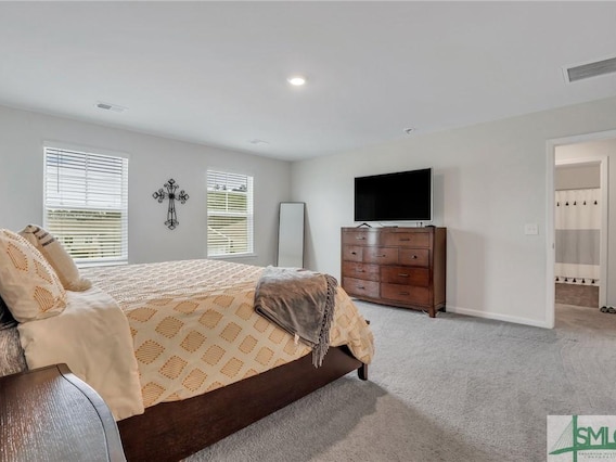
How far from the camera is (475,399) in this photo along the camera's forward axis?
6.87 feet

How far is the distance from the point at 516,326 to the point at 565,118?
227 cm

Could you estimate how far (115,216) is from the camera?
4275mm

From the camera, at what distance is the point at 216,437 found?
163 cm

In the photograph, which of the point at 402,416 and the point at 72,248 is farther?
the point at 72,248

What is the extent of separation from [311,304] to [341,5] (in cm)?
175

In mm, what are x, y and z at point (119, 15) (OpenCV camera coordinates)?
(-1128, -1292, 2011)

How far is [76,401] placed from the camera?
30.3 inches

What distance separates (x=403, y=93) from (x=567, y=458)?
286 cm

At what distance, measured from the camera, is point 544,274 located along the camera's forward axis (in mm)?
3591

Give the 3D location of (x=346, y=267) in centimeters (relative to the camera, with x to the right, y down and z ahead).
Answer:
(58, 54, 497)

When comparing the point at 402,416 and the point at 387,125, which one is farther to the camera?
the point at 387,125

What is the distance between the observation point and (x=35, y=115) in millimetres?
3658

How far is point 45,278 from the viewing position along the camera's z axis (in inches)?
53.6

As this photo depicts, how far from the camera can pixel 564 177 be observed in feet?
19.0

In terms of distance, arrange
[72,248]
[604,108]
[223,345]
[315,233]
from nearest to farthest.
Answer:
[223,345], [604,108], [72,248], [315,233]

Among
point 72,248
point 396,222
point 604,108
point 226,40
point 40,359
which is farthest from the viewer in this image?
point 396,222

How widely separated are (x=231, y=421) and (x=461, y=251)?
3.53 meters

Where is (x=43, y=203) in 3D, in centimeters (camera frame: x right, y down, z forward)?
(-294, -31, 374)

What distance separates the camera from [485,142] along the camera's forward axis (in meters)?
4.01

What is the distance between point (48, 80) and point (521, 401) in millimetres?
4347

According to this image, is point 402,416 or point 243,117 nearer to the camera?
point 402,416

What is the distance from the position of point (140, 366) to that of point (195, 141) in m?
4.03
